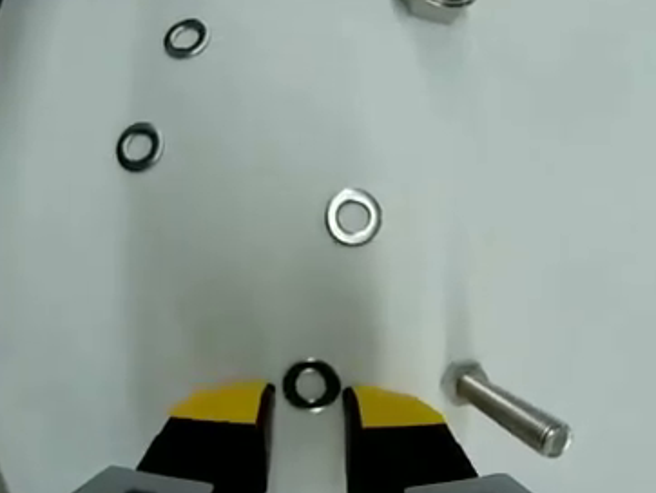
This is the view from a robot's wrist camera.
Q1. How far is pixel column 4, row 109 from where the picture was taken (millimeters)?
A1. 122 millimeters

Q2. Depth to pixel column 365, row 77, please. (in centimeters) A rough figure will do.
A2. 13 centimeters

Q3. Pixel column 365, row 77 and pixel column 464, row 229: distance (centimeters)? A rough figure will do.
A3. 7 centimeters

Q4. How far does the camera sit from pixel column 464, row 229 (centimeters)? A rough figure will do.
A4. 13 centimeters

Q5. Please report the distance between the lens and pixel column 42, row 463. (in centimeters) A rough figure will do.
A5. 11 centimeters

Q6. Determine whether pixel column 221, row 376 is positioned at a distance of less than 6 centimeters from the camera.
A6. no

